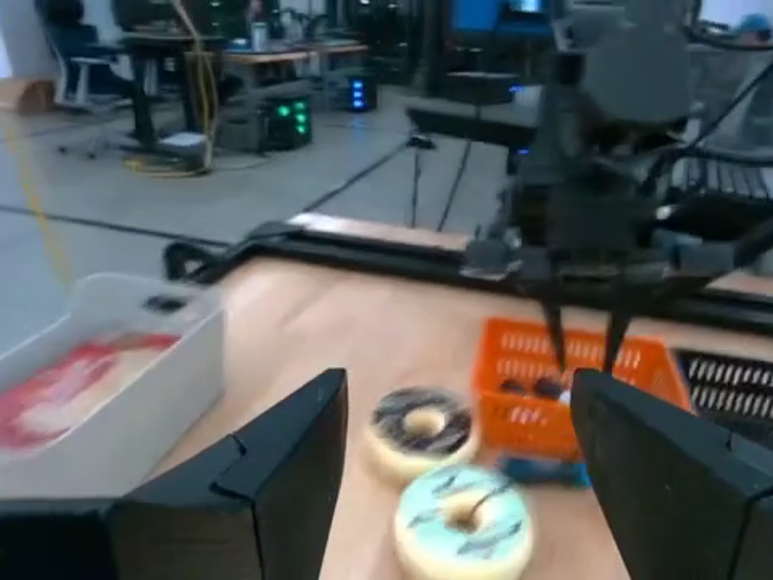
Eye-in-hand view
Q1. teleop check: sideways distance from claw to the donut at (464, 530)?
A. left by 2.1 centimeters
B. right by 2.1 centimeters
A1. B. right by 2.1 centimeters

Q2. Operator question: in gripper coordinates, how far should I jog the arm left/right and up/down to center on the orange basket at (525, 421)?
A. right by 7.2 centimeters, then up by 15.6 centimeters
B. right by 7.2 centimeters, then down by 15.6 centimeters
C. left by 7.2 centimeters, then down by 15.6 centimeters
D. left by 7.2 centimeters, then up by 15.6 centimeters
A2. B. right by 7.2 centimeters, then down by 15.6 centimeters

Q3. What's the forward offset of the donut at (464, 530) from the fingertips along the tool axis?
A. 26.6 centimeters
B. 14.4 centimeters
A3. B. 14.4 centimeters

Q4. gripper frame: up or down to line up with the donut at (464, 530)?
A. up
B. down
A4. B. down

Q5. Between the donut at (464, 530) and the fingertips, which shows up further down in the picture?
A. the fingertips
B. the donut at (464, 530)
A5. B. the donut at (464, 530)

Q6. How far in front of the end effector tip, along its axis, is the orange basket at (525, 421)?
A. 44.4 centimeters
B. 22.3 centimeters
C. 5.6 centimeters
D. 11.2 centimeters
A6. B. 22.3 centimeters

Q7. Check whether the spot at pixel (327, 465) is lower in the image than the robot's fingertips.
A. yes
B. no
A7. A. yes

